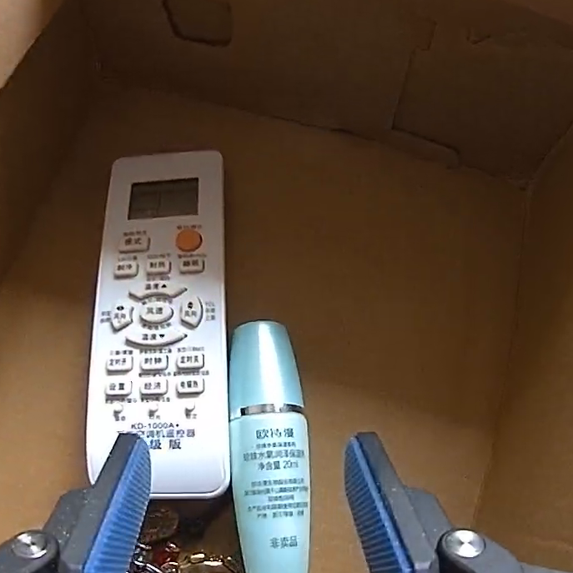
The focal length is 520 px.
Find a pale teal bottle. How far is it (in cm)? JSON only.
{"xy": [270, 440], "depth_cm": 15.6}
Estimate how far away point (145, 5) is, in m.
0.18
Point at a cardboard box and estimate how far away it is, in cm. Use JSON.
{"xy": [451, 132], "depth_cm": 19.5}
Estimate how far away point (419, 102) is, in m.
0.19
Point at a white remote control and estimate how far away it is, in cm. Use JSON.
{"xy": [159, 319], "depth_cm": 17.3}
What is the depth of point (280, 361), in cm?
16.9
